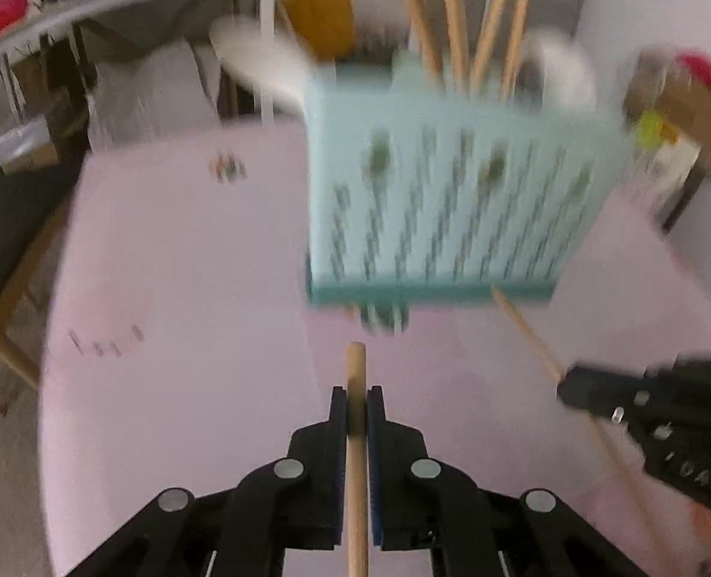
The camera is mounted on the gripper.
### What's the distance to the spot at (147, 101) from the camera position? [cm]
Roughly 108 cm.

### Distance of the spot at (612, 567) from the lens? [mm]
41 mm from the camera.

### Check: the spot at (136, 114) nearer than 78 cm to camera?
no

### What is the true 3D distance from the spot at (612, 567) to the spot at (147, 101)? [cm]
Around 152 cm, point to point.

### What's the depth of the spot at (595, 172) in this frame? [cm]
Maybe 17 cm.

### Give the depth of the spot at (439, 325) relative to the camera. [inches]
10 in, roughly.

